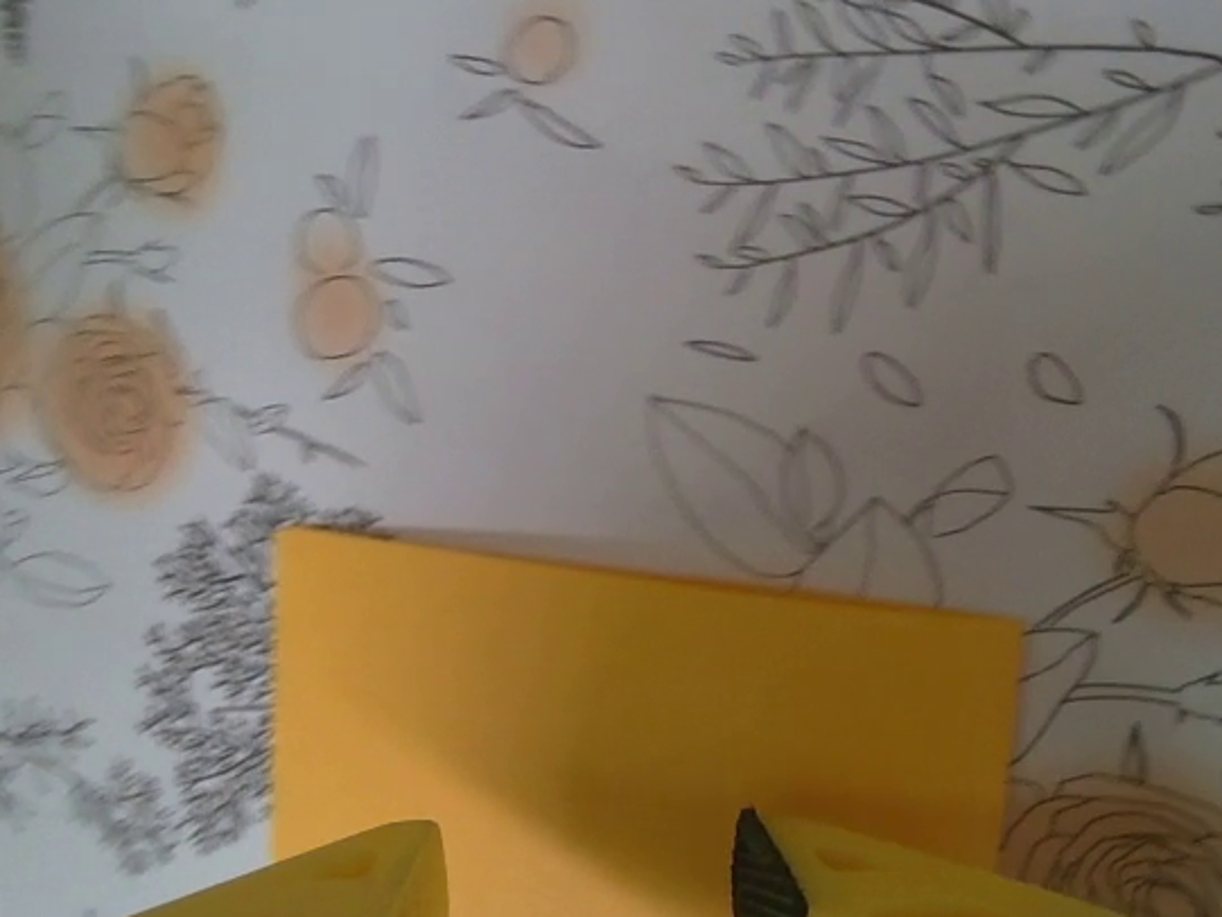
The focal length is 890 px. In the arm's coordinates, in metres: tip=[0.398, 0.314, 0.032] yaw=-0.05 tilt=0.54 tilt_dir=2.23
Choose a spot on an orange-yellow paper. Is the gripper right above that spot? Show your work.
Orange-yellow paper: pixel (586, 723)
Spot straight below the gripper: (638, 809)
Gap right in the picture ≈ -0.006 m
Gap up in the picture ≈ 0.010 m
Picture right, in the arm's axes = (cos(yaw), sin(yaw)) = (cos(-0.05), sin(-0.05)) = (0.999, -0.050)
Picture up, in the arm's axes = (-sin(yaw), cos(yaw)) = (0.050, 0.999)
Move = gap right · picture right + gap up · picture up = -0.006 · (0.999, -0.050) + 0.010 · (0.050, 0.999) = (-0.005, 0.010) m
New position = tip + move = (0.398, 0.314) + (-0.005, 0.010) = (0.393, 0.324) m
Length of the move = √((-0.005)² + 0.010²) = 0.011 m
Lined up (within 0.02 m)? 0.011 < 0.02, so yes
